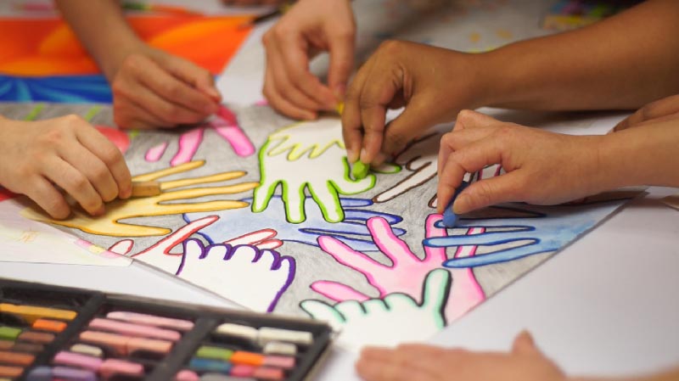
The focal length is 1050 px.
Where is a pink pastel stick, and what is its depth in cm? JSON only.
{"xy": [134, 329], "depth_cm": 72.2}
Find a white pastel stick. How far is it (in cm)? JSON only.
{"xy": [284, 336], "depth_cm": 70.7}
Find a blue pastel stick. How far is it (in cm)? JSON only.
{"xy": [448, 210], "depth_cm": 83.6}
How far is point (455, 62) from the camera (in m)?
0.929
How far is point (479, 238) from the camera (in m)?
0.816
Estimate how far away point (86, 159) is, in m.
0.876
